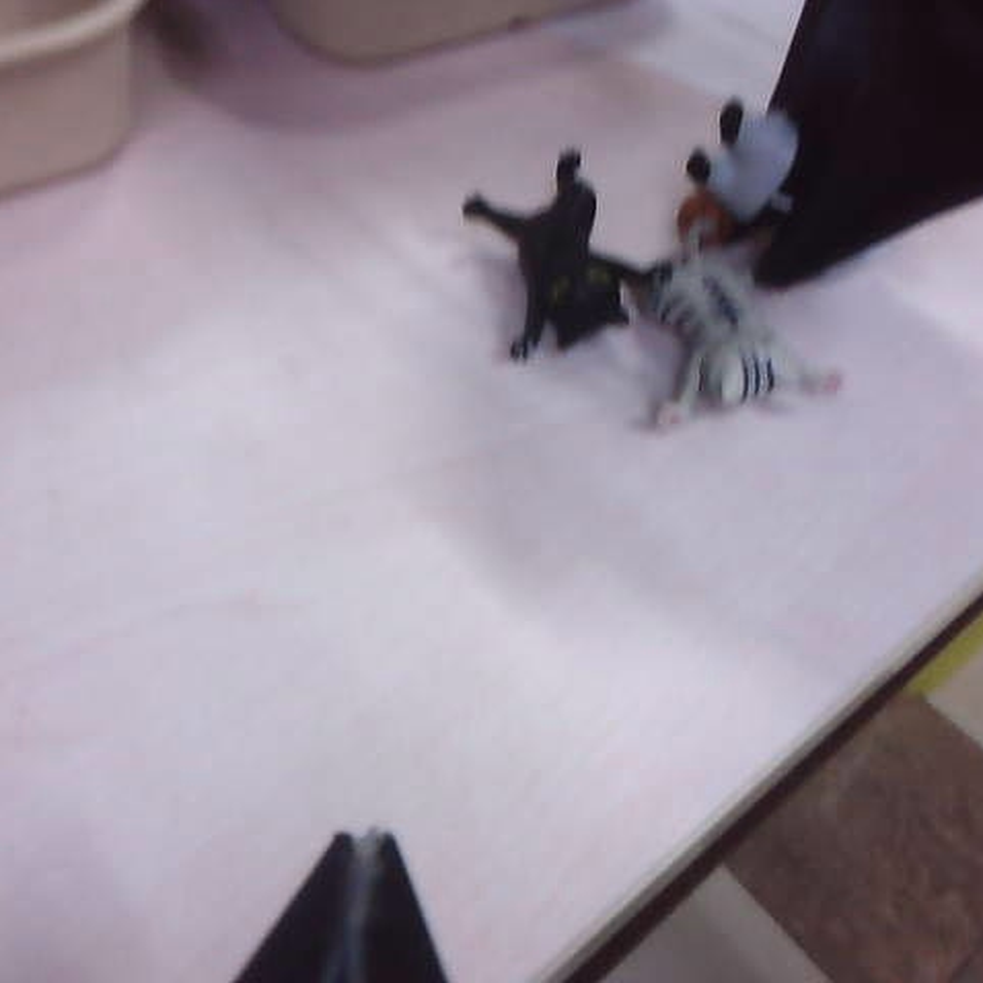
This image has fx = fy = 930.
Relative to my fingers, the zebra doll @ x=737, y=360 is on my right.
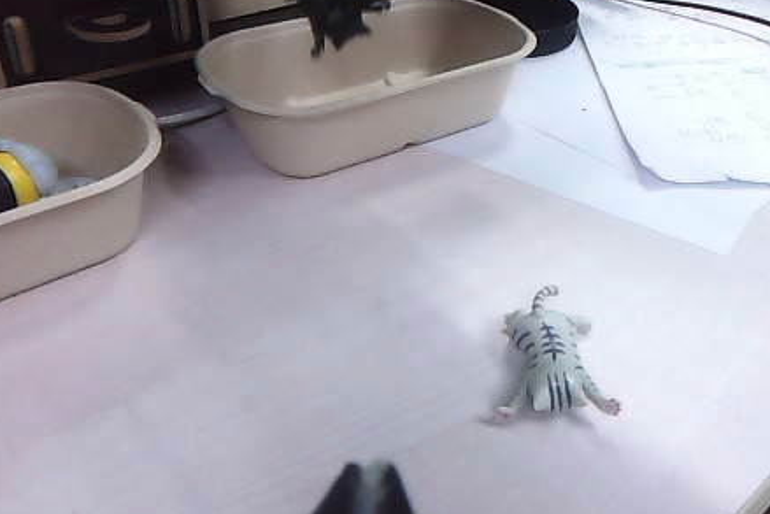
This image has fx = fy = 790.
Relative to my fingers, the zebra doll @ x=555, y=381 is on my right.
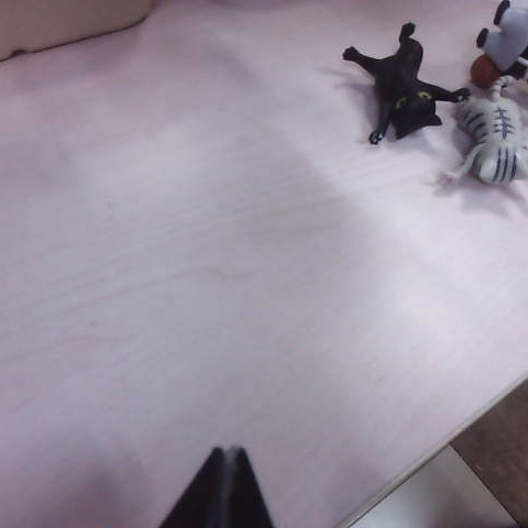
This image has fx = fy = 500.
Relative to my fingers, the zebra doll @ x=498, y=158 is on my right.
